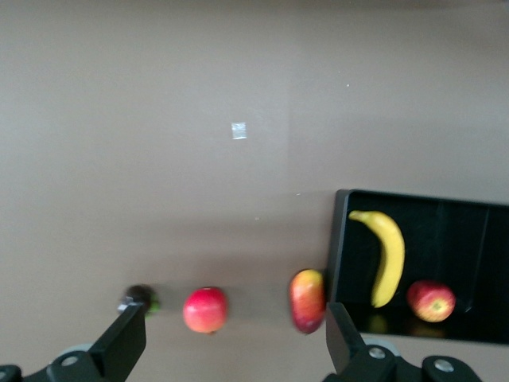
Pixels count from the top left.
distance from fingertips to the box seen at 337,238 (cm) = 39.6
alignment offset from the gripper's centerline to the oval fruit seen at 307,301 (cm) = right: 10.0, then down: 16.2
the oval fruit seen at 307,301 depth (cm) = 55.1
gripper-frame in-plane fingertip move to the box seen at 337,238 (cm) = right: 14.8, then down: 4.5
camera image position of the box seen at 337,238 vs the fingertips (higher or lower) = higher
